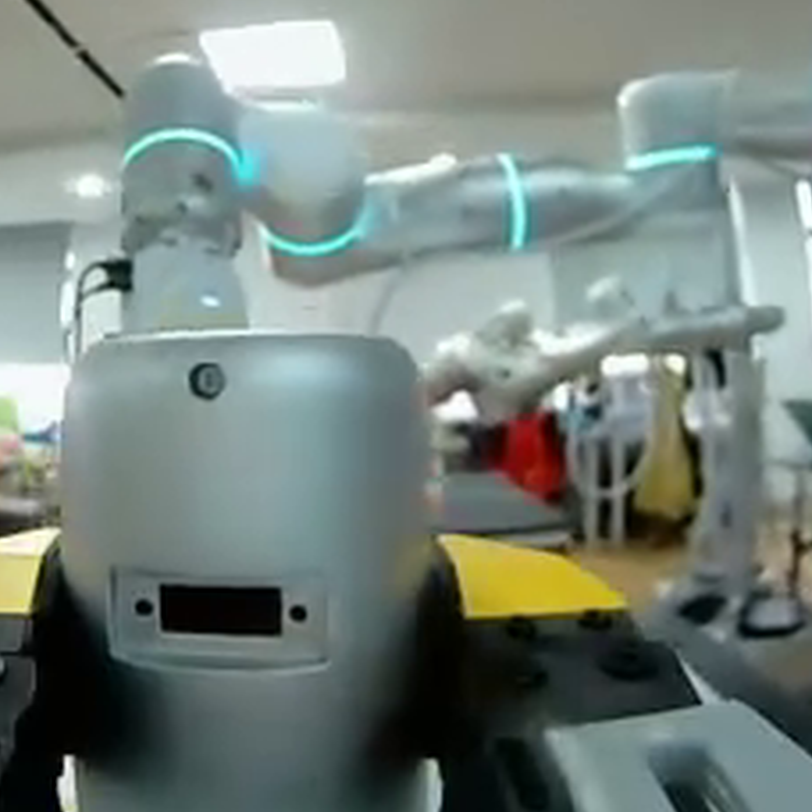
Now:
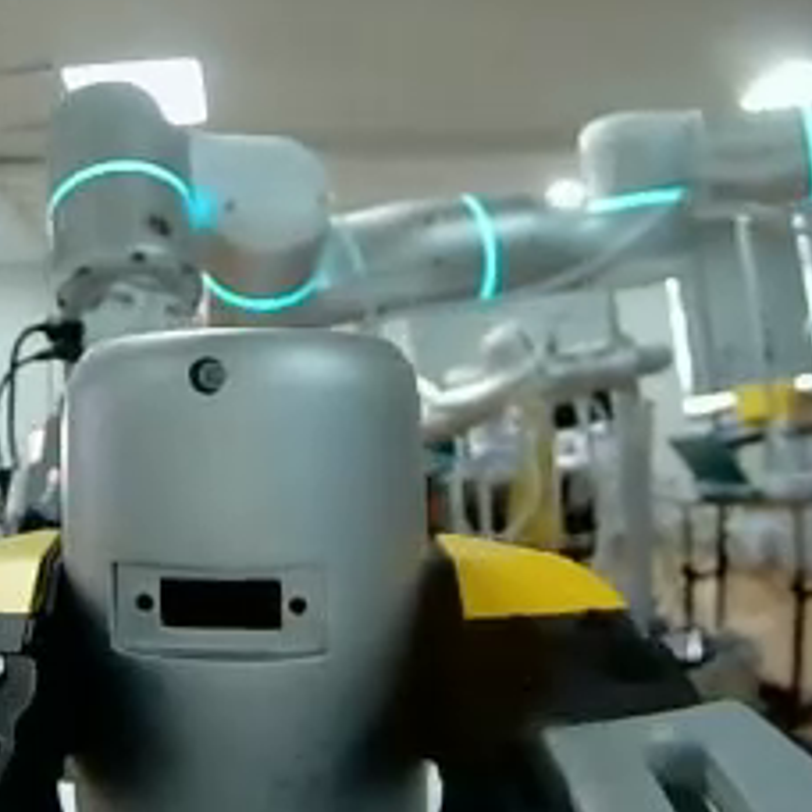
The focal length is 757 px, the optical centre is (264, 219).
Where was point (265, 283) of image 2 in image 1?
[306, 231]
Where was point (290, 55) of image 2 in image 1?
[419, 14]
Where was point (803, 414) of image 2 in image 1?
out of view
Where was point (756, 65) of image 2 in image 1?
out of view
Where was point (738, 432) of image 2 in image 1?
out of view
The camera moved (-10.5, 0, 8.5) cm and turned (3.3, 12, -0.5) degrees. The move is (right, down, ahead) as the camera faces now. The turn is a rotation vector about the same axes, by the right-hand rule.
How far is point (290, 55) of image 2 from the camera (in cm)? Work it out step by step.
Same point in image 1: (419, 14)
Lens distortion: too large to triangulate
Estimated depth ~ 320.0 cm
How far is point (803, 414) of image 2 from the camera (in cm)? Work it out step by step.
Same point in image 1: out of view, so can't triangulate
Estimated depth ~ 347.6 cm
